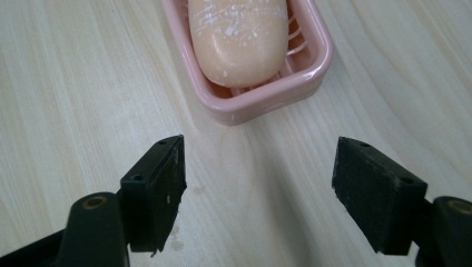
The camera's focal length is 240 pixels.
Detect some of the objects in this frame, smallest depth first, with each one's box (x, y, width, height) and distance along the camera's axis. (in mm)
1. orange soap bar: [188, 0, 100, 88], 129 mm
2. pink plastic soap dish: [161, 0, 172, 125], 145 mm

